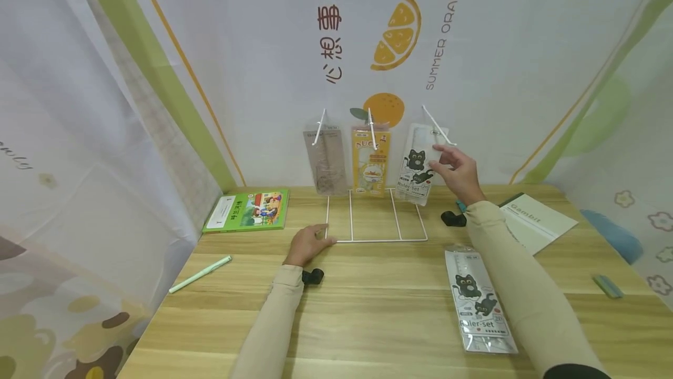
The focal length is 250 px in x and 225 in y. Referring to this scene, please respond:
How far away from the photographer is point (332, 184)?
2.095 ft

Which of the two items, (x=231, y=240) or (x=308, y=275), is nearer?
(x=308, y=275)

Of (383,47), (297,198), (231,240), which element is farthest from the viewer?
(297,198)

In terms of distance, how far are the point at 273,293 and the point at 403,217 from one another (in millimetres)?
390

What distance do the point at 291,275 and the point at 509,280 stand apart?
36.4 cm

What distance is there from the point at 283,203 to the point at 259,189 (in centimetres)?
12.0

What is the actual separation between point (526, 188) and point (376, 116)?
0.514 m

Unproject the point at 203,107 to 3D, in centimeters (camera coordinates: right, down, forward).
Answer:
(-29.0, -19.7, 52.9)

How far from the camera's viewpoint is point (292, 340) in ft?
1.494

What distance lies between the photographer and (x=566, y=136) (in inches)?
22.78

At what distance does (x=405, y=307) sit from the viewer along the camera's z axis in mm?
492

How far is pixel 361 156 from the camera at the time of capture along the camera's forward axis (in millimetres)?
571

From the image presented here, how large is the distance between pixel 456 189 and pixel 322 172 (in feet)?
1.000

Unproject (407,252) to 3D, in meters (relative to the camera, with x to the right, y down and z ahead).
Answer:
(0.167, 0.165, 0.586)

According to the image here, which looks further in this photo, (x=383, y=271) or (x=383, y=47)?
(x=383, y=271)

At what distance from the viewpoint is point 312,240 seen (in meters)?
0.552

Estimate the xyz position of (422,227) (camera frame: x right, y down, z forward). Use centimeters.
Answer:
(22.0, 10.9, 63.7)

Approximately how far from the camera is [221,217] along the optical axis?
2.263ft

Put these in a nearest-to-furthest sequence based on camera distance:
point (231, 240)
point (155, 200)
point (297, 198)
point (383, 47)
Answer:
point (383, 47), point (155, 200), point (231, 240), point (297, 198)

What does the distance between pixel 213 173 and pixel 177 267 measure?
0.288m

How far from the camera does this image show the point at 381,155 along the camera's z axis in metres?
0.559

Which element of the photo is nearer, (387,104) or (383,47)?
(383,47)

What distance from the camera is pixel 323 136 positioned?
0.538 m
